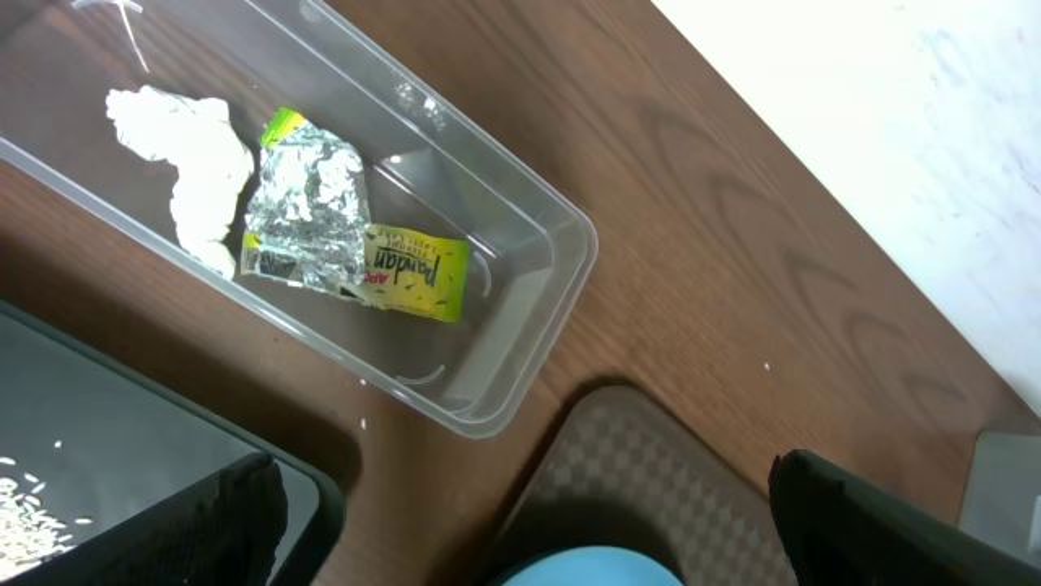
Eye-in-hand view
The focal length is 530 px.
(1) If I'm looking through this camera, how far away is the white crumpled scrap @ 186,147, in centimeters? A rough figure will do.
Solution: 28cm
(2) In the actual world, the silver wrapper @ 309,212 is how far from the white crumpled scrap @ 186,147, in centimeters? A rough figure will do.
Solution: 7cm
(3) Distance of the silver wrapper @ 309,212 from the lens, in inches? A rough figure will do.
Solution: 12in
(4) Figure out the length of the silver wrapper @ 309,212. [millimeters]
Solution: 87mm
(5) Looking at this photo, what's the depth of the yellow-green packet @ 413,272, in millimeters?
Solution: 331mm
